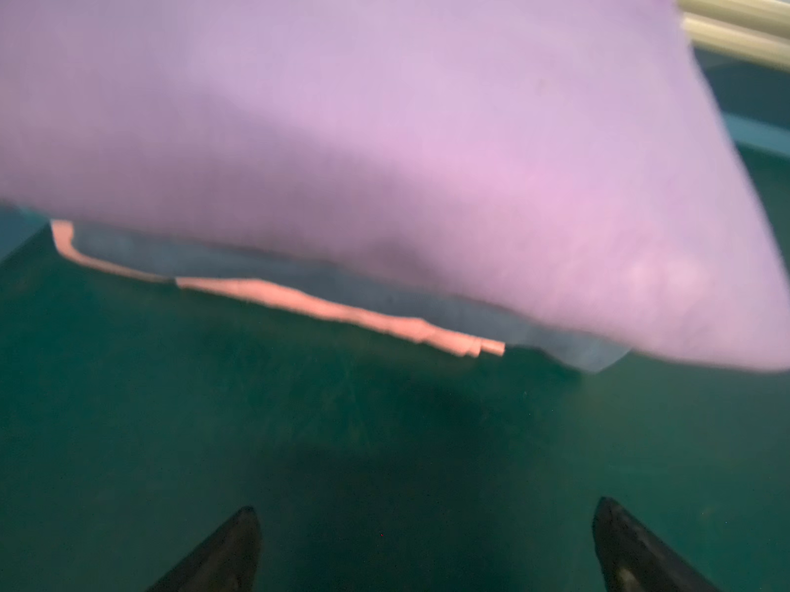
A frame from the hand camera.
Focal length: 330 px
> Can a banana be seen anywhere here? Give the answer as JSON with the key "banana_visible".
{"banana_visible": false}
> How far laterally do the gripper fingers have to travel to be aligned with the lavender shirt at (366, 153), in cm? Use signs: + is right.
-1.2
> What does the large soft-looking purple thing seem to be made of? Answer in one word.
Fabric
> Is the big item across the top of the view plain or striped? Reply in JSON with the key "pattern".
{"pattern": "plain"}
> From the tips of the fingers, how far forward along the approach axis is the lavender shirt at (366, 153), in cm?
1.4
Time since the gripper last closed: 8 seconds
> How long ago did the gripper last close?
The gripper last closed 8 seconds ago.
